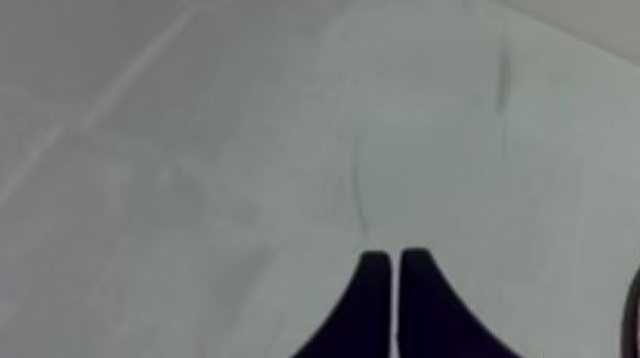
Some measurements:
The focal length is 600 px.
Would you say the surface at [107, 48] sits under 0.89 m away from the camera? Answer yes or no.

Yes.

What's the length of the vector from the surface at [193, 31] to the surface at [526, 145]? I need it in meters.

0.289 m.

Please estimate how far the surface at [201, 85] lies from the surface at [219, 347]. I need it in meters.

0.212 m.

please estimate depth for the surface at [313, 170]
I need it in meters.

0.397 m.

Could you tell me how far apart the surface at [107, 48] and the surface at [543, 93] really are? I need it in meters.

0.384 m.

Guess how far the surface at [526, 145] is from the lens. I need it in meters.

0.458 m.

depth of the surface at [201, 85]
I need it in meters.

0.437 m.

